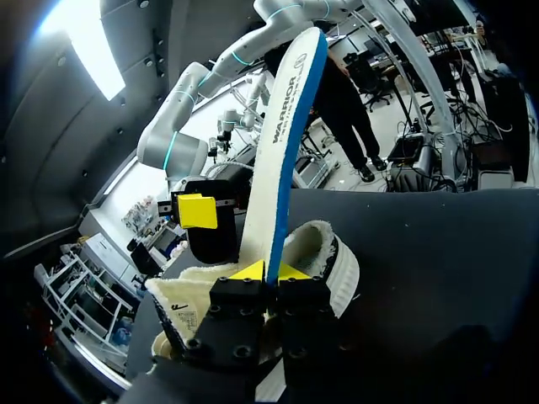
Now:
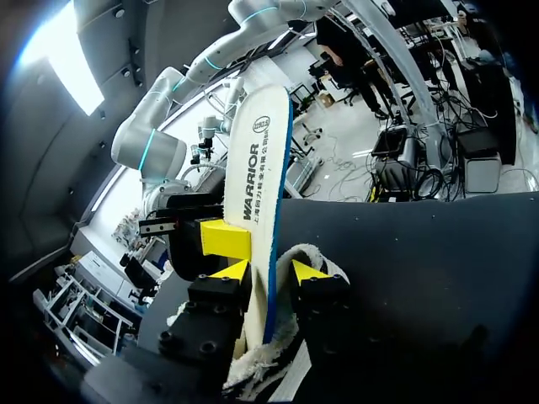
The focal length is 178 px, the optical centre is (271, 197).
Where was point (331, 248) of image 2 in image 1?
[342, 231]
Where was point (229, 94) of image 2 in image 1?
[251, 90]
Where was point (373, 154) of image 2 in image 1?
[389, 159]
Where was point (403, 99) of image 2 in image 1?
[423, 109]
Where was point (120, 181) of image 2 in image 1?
[135, 167]
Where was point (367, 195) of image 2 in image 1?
hidden
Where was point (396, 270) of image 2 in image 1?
[406, 254]
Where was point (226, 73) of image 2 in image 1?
[249, 70]
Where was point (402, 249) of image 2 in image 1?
[412, 234]
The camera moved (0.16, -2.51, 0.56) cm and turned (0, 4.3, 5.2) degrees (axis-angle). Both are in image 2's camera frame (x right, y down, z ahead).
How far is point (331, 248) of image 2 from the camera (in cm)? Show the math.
In image 1: (342, 231)
Lens distortion: too large to triangulate
Depth: about 19.1 cm
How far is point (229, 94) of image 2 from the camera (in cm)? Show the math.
In image 1: (251, 90)
Lens distortion: too large to triangulate
Depth: about 121.1 cm
